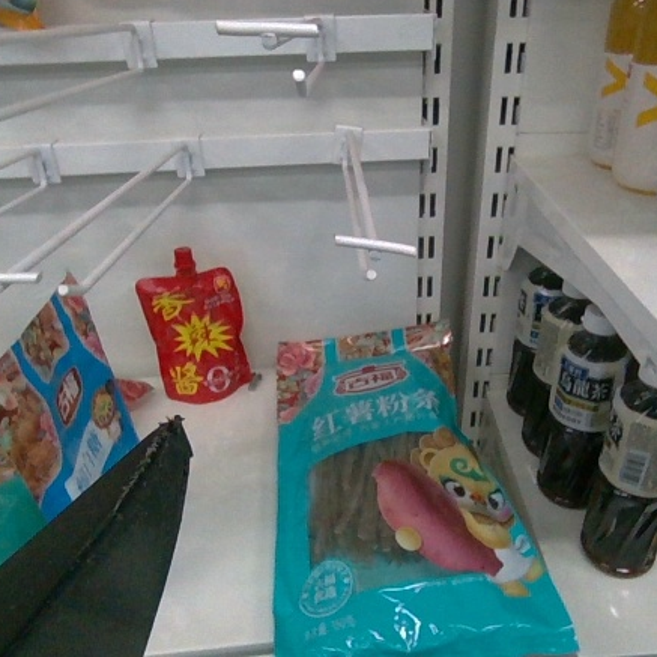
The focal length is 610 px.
The teal noodle bag seen at (x=409, y=555) is at a depth of 0.438 metres.
